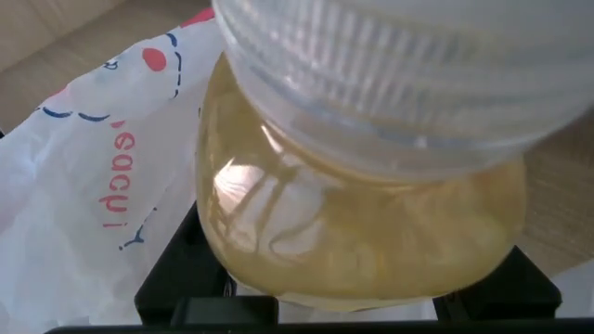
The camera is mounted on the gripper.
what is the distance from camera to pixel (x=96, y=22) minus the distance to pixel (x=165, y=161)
Approximately 34.8 centimetres.
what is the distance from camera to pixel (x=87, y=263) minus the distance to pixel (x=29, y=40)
Approximately -31.6 centimetres.
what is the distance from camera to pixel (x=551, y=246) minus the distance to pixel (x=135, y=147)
Approximately 3.0 centimetres.
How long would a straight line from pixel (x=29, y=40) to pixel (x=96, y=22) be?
Approximately 10.0 centimetres.
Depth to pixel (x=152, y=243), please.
Approximately 18.3 centimetres.
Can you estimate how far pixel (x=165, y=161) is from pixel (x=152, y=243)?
Approximately 5.3 centimetres.
